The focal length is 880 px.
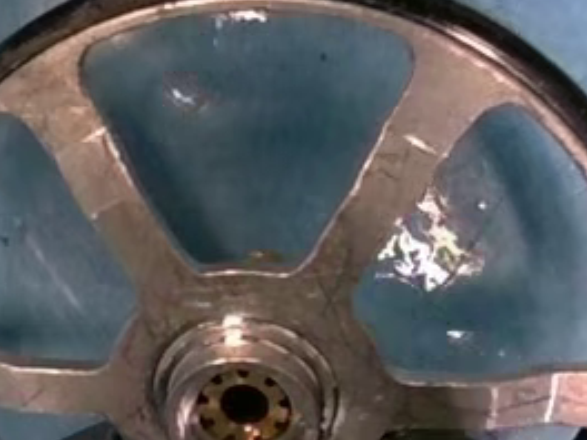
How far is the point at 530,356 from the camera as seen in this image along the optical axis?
120 millimetres

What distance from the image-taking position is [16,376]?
0.293 feet

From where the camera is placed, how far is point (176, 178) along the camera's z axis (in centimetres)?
11.2

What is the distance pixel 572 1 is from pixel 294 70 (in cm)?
3.2

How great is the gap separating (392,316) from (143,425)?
0.040 meters

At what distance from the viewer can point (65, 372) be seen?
89 millimetres

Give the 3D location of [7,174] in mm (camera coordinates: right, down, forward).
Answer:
(-37, -6, 113)

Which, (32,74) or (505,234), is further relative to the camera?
(505,234)

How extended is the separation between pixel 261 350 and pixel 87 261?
0.037 meters

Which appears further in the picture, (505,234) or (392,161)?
(505,234)

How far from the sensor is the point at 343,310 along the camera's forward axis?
0.088m

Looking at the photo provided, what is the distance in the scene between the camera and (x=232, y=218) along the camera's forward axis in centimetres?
11.3

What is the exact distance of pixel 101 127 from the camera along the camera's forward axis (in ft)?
0.276

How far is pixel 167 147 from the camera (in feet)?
0.366

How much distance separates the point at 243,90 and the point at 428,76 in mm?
32

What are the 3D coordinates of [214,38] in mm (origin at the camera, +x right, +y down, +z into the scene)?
(-10, -22, 109)

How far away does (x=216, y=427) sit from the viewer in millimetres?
89

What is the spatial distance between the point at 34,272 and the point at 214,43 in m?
0.038

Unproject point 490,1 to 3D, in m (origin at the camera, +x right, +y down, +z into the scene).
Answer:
(0.022, -0.025, 0.110)

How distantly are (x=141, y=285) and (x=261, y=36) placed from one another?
0.124 ft
